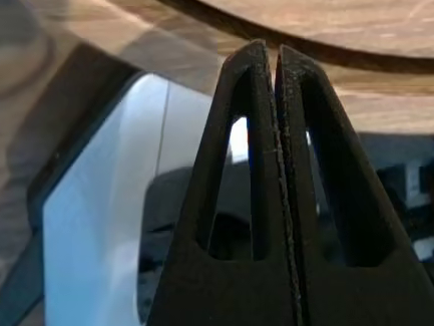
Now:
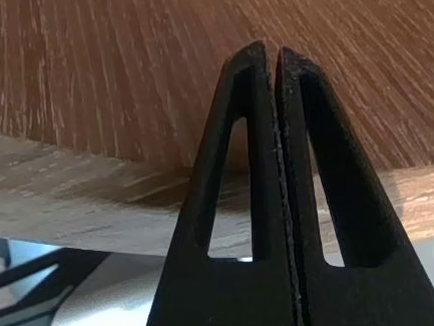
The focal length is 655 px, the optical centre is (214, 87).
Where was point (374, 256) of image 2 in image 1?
on the gripper
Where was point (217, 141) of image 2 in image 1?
on the gripper
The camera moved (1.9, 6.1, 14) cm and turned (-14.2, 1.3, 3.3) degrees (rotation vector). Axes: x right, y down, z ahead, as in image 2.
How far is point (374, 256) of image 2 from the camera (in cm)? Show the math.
In image 1: it moves with the camera, so can't triangulate
Estimated depth ≈ 8.9 cm
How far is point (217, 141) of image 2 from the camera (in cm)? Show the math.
In image 1: it moves with the camera, so can't triangulate
Estimated depth ≈ 10.8 cm
